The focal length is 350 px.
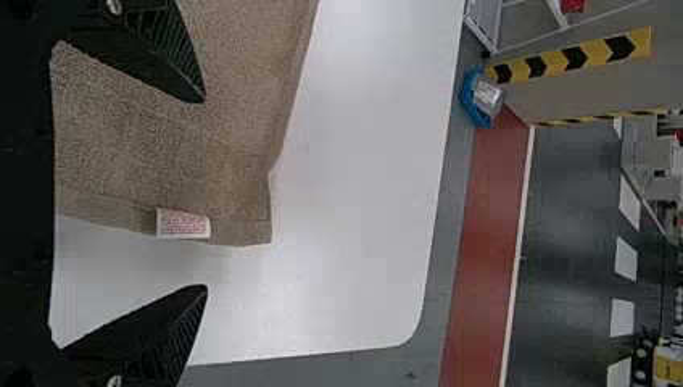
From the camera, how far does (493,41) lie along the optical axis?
211.9cm

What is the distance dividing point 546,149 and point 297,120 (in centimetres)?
331.2

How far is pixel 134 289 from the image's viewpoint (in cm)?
21.2

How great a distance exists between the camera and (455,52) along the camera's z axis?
443 mm

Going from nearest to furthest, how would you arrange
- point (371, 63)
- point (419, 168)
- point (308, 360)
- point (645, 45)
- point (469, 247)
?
point (371, 63)
point (419, 168)
point (308, 360)
point (645, 45)
point (469, 247)

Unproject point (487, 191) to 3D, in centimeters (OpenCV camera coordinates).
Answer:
(91.6, -0.6, 227.5)

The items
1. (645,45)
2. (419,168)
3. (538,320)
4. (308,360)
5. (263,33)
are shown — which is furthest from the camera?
(538,320)

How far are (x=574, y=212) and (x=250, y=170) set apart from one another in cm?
424.5

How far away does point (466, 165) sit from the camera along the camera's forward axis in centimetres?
207.9

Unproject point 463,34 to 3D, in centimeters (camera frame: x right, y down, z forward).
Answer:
(67.3, -91.0, 201.2)

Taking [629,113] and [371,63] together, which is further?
[629,113]

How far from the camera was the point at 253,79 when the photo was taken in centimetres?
25.5

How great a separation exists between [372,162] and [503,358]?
2.73m

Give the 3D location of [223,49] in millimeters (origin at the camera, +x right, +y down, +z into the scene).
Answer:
(-85, -99, 240)

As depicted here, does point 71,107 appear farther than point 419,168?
No

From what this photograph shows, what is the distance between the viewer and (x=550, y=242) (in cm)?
316.4

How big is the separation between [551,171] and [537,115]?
89.4cm

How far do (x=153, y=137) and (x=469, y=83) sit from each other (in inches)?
80.47

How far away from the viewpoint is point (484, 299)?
2.27 m

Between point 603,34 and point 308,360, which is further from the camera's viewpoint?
point 603,34

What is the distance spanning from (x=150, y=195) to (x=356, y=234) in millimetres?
184

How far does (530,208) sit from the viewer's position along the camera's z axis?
280.8 cm

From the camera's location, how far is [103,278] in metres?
0.20
